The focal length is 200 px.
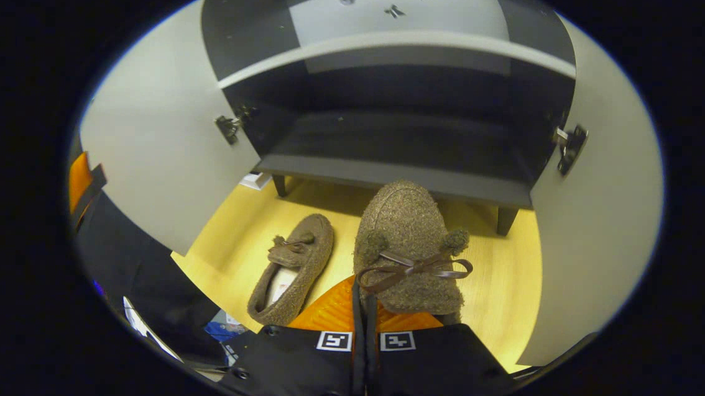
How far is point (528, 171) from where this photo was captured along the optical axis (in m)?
0.194

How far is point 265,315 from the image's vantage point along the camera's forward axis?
0.204 meters

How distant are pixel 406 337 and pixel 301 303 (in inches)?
9.34

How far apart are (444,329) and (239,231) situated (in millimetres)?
455

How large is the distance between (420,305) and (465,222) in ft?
0.920

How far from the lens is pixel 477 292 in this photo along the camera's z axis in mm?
226

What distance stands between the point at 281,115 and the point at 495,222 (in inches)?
19.55

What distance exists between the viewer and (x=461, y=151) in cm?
26.5

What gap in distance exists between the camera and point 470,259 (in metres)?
0.267

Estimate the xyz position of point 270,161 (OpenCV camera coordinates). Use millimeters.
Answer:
(-157, -79, 347)

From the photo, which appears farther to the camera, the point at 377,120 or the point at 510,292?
the point at 377,120

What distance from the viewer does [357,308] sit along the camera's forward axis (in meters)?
0.093

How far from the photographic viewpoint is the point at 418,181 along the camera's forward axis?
9.83 inches

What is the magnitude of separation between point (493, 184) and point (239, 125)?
401 mm

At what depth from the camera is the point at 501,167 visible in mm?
224

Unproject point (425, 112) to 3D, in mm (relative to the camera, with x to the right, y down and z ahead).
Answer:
(153, -208, 362)

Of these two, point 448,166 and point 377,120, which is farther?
point 377,120

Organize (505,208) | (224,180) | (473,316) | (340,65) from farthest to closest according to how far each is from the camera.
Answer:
(340,65) > (224,180) > (505,208) > (473,316)

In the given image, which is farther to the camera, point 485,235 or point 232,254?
point 232,254

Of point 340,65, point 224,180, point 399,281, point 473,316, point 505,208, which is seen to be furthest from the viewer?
point 340,65

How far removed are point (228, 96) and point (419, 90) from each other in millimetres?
374

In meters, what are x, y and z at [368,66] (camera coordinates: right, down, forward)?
(0.031, -0.328, 0.342)

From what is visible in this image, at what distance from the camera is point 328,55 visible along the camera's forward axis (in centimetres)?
34.5
